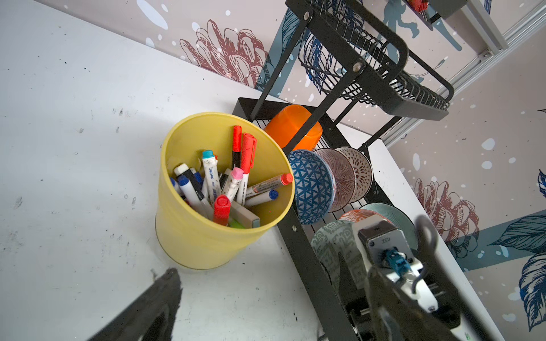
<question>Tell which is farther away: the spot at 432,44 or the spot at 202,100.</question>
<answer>the spot at 432,44</answer>
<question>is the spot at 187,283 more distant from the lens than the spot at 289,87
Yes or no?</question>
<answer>no</answer>
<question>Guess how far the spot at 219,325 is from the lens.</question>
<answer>approx. 8.8in</answer>
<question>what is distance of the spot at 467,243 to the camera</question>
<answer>approx. 23.9in</answer>
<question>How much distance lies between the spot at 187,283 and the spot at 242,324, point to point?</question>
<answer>approx. 3.2in</answer>
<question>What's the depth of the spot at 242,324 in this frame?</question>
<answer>approx. 9.2in</answer>
